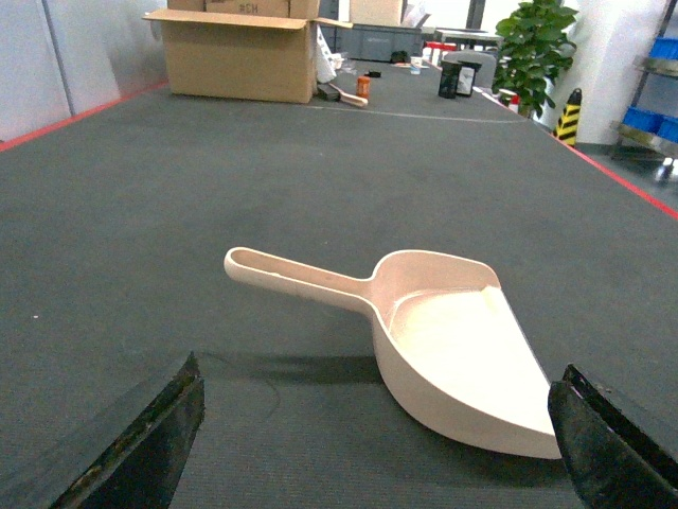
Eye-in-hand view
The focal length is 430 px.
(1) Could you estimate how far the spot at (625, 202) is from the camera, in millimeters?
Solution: 782
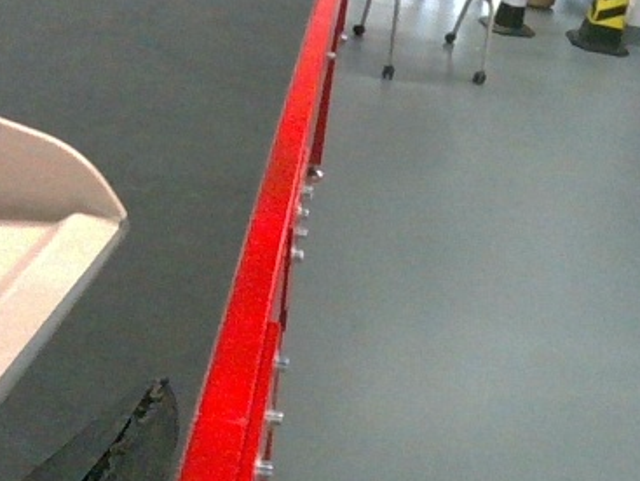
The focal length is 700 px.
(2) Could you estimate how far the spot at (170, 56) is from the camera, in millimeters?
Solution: 888
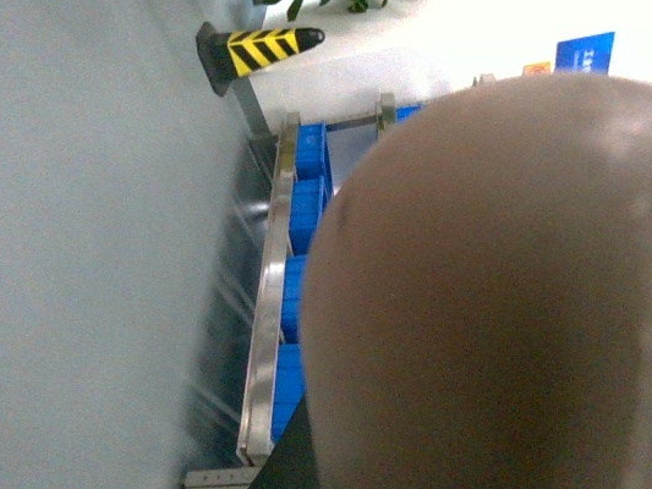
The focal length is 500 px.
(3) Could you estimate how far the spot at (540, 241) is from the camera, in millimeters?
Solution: 64
